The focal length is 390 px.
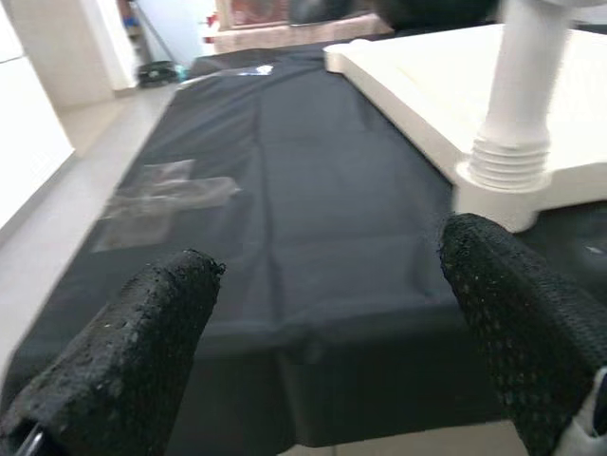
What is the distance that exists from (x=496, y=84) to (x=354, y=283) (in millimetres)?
128

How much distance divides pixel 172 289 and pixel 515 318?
0.213 ft

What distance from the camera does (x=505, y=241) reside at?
8.0 centimetres

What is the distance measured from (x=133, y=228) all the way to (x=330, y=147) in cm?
18.9

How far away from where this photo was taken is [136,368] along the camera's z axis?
0.06m

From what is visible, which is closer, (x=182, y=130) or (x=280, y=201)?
(x=280, y=201)

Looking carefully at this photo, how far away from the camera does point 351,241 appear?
25.0 centimetres

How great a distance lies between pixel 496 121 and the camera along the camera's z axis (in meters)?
0.20

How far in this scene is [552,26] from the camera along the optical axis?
0.565ft

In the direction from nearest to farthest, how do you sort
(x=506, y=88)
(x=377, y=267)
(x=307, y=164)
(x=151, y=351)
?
(x=151, y=351)
(x=506, y=88)
(x=377, y=267)
(x=307, y=164)

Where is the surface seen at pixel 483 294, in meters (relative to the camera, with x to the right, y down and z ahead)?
(0.037, 0.015, 0.081)

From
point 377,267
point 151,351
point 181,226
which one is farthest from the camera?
point 181,226

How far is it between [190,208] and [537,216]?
0.24 m

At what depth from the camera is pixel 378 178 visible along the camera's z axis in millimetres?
316

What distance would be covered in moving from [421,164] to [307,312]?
0.18 metres

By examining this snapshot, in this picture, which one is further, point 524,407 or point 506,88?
point 506,88

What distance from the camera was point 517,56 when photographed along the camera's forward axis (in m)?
0.18

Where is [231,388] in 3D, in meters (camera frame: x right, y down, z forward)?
(-0.037, 0.083, 0.195)

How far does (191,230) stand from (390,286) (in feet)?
0.48

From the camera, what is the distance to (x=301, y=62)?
658mm

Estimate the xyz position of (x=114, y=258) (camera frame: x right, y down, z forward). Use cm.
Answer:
(-12.7, 2.3, 25.8)

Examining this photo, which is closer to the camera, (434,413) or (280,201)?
(434,413)

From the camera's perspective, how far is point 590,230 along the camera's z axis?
235 millimetres
